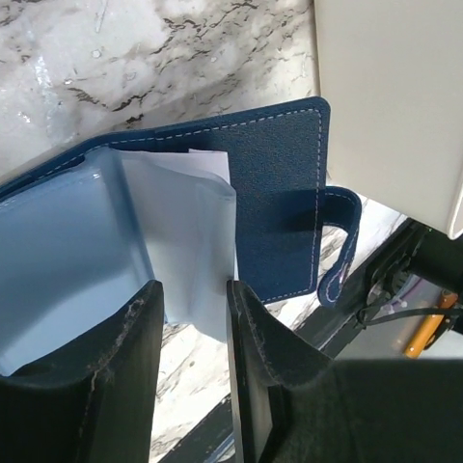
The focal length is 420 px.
| required lateral move for the wallet at pixel (x=271, y=137) | right |
| the wallet at pixel (x=271, y=137) forward offset from the fingertips along the approach axis | 3.7 centimetres |
